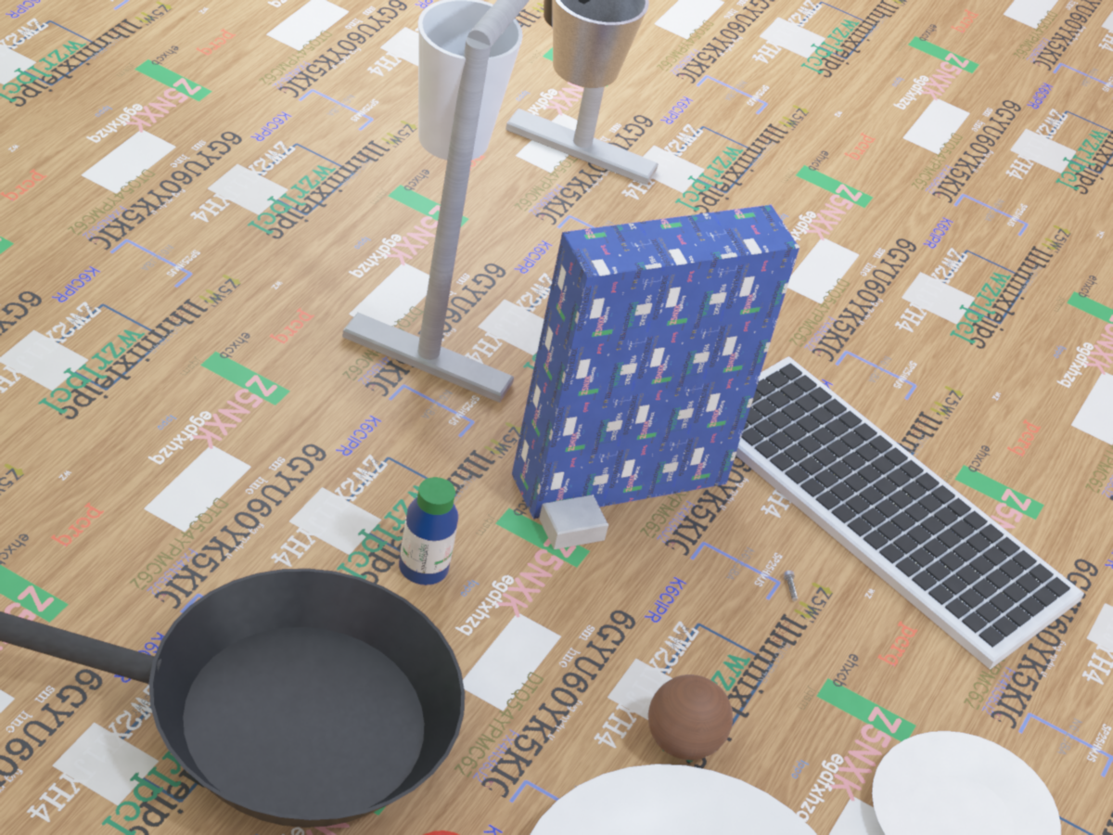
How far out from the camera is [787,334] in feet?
6.93

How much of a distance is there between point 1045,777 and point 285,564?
645 millimetres

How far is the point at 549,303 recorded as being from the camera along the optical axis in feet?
5.83

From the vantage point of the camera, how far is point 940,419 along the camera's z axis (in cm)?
206.2

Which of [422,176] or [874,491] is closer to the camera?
[874,491]

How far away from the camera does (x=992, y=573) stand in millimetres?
1906

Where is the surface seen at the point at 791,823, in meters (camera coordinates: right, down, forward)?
(0.180, 0.311, 1.676)

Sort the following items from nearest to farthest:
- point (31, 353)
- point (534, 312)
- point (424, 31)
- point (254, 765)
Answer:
point (254, 765) → point (424, 31) → point (31, 353) → point (534, 312)

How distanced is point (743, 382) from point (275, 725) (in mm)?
492

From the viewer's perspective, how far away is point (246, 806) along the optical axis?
158.2 centimetres

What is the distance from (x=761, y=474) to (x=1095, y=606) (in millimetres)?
314

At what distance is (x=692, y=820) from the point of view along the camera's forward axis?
168.0cm

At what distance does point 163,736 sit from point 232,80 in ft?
2.85

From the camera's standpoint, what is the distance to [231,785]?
1.64 metres

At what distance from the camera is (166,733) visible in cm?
162.4

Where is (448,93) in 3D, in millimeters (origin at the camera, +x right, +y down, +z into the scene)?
(-89, -266, 1795)

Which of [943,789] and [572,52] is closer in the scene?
[943,789]
